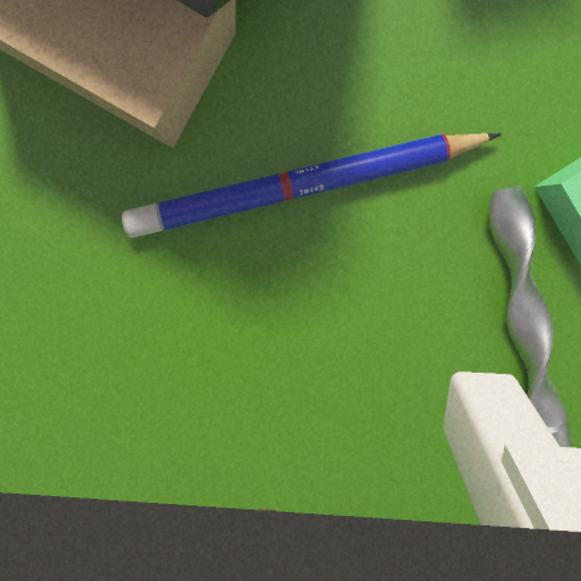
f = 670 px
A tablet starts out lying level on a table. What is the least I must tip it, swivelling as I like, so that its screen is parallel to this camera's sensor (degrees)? 8
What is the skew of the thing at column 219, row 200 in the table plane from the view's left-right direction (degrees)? 13
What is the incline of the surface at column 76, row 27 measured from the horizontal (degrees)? 0
